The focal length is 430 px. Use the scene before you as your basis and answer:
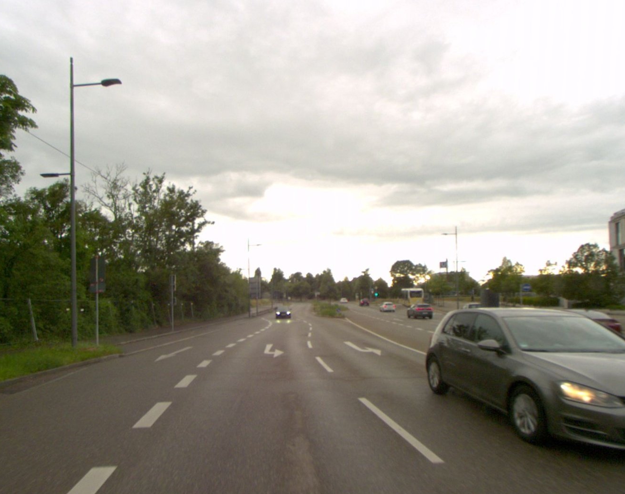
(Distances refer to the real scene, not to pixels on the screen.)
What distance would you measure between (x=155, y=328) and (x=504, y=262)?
33.5 m

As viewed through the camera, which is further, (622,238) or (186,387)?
(622,238)

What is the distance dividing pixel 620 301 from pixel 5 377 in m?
52.8

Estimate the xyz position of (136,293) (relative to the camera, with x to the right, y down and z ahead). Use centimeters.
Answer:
(-1241, 323, 2878)

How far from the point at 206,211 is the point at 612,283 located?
135 ft

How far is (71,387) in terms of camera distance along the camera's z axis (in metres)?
8.96

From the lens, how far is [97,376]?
34.1ft

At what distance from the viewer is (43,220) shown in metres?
20.4

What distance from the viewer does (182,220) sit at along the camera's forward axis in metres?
33.7

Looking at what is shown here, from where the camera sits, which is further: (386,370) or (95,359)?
(95,359)

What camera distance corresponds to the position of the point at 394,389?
840cm

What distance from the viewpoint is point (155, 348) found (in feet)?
58.2

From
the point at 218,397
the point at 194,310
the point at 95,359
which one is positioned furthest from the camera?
the point at 194,310

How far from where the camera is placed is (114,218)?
32.3 meters

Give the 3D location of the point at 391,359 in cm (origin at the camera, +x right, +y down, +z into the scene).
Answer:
(228, 339, 1292)

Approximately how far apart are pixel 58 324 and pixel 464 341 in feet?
63.0

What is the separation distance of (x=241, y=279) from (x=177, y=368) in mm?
52452

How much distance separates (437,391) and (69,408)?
637 cm

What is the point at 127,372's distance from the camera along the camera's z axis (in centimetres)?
1099

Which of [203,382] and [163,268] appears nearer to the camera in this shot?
[203,382]

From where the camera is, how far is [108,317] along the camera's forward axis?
2322cm

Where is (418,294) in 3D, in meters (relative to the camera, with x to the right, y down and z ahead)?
(17.72, 8.55, 76.50)

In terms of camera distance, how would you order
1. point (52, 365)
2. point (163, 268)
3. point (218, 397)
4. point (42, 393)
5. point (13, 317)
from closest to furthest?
point (218, 397) < point (42, 393) < point (52, 365) < point (13, 317) < point (163, 268)
